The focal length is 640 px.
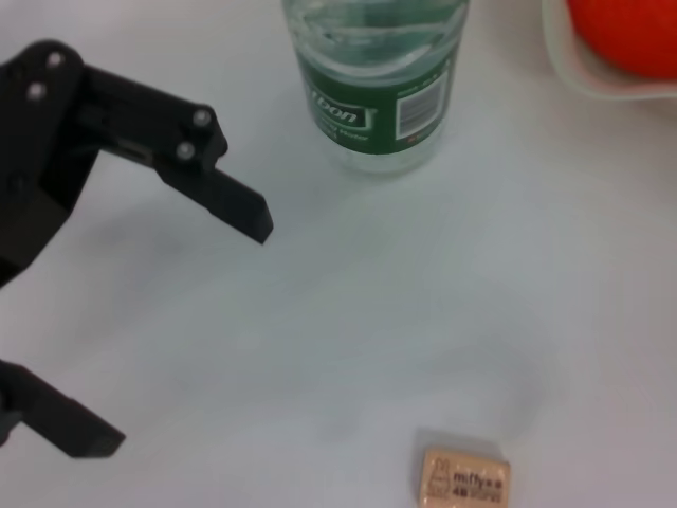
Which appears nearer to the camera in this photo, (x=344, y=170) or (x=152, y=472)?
(x=152, y=472)

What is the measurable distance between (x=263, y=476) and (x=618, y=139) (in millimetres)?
209

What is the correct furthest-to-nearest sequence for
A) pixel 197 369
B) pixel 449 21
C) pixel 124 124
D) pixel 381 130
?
pixel 197 369
pixel 381 130
pixel 449 21
pixel 124 124

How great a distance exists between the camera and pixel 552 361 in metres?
0.26

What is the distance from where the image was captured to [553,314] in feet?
0.88

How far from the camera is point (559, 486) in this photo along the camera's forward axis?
249 mm

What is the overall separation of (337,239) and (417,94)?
0.08 metres

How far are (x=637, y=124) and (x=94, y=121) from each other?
23.2cm

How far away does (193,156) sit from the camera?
0.16 m

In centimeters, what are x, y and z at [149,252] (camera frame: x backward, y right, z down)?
(-28.4, -8.6, -0.1)

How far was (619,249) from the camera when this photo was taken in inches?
10.73

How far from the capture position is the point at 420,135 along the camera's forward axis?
25.1 centimetres

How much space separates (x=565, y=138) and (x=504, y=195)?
3.9cm

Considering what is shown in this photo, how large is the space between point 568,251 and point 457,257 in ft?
0.15

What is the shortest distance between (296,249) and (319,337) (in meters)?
0.04

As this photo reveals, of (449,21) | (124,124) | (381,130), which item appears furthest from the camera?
(381,130)

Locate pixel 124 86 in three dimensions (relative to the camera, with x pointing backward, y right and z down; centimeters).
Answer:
(-15.8, -5.4, -4.1)

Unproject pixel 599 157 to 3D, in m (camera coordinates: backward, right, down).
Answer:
(-0.284, 0.112, -0.043)

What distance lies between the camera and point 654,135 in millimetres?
285

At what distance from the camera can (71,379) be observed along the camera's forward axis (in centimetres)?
27.1

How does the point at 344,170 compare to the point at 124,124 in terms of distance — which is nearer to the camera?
the point at 124,124

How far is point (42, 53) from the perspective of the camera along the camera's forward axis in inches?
5.91

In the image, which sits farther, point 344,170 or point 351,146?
point 344,170
